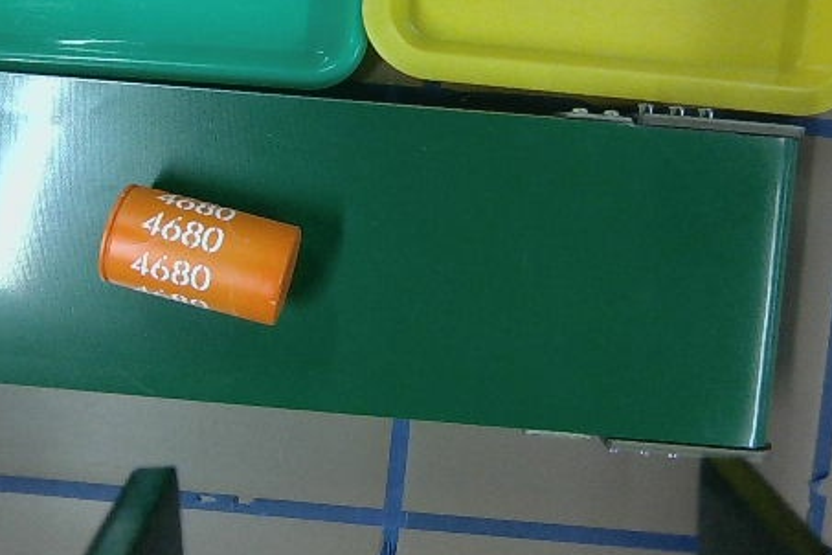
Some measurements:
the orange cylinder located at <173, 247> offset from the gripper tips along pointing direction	22.1 cm
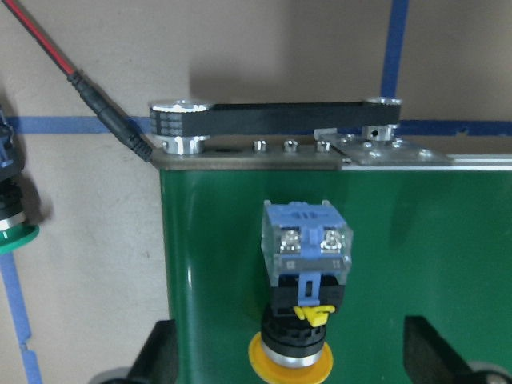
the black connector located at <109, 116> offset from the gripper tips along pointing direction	5.8 cm
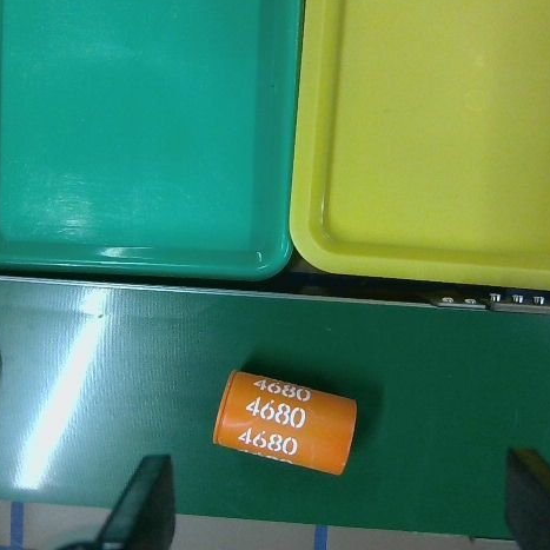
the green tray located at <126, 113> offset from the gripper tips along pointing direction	27.7 cm
